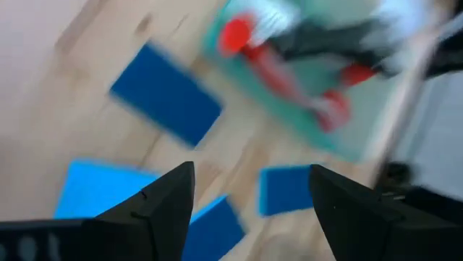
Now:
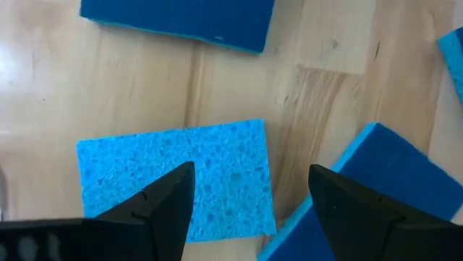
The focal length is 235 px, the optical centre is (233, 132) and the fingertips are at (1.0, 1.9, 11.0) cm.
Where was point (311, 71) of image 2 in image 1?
[211, 163]
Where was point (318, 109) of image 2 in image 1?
[207, 181]
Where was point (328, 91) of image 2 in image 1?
[214, 174]
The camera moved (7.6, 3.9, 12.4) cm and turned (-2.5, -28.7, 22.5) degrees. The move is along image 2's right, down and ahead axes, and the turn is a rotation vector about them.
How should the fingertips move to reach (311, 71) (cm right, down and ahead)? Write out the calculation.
Match in image 1: (211, 163)
Lens distortion: small
Corrected for the turn = (211, 163) rotated by (2.5, 28.7, -22.5) degrees = (344, 137)
Shift in y = 137 − 71 = 66 px
Pixels from centre = 137 − 132 = 5 px
Depth = (focal length × move down − pixels from centre × move ahead) ÷ shift = (235 × 3.9 − 5 × 12.4) ÷ 66 = (916.5 − 62) ÷ 66 = 854.5 ÷ 66 = 12.9 cm
Right of the camera = (x − centre x) × depth ÷ focal length = (311 − 233) × 12.9 ÷ 235 = 4.3 cm
Down from the camera = (y − centre y) × depth ÷ focal length = (71 − 132) × 12.9 ÷ 235 = -3.3 cm
From the fingertips = (right, down, depth) − fingertips = (4.3, -3.3, 12.9) − (1.0, 1.9, 11.0) = (3.3, -5.2, 1.9) cm
Between the fingers? no
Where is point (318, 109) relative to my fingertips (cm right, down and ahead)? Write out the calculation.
Match in image 1: (207, 181)
Lens distortion: small
Corrected for the turn = (207, 181) rotated by (2.5, 28.7, -22.5) degrees = (348, 157)
Shift in y = 157 − 109 = 48 px
Pixels from centre = 157 − 132 = 25 px
Depth = (focal length × move down − pixels from centre × move ahead) ÷ shift = (235 × 3.9 − 25 × 12.4) ÷ 48 = (916.5 − 310) ÷ 48 = 606.5 ÷ 48 = 12.6 cm
Right of the camera = (x − centre x) × depth ÷ focal length = (318 − 233) × 12.6 ÷ 235 = 4.6 cm
Down from the camera = (y − centre y) × depth ÷ focal length = (109 − 132) × 12.6 ÷ 235 = -1.2 cm
From the fingertips = (right, down, depth) − fingertips = (4.6, -1.2, 12.6) − (1.0, 1.9, 11.0) = (3.6, -3.1, 1.6) cm
Between the fingers? no
